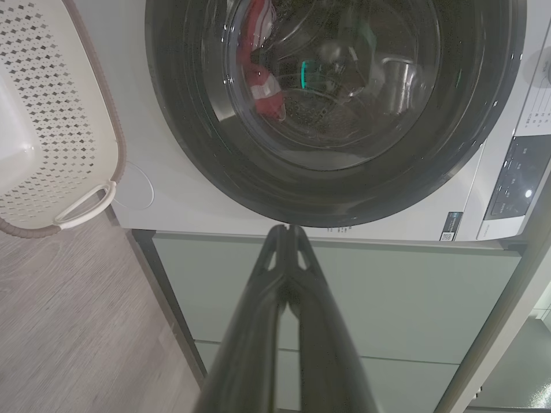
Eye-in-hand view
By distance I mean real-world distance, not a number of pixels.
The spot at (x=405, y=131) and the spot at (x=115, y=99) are 49 cm apart.
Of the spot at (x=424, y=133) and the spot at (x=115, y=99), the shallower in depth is the spot at (x=424, y=133).
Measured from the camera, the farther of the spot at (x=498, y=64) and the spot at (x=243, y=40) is the spot at (x=243, y=40).
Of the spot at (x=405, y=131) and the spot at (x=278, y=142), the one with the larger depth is the spot at (x=278, y=142).
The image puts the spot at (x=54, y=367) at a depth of 54 cm.
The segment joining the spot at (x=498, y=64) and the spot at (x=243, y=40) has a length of 38 cm.
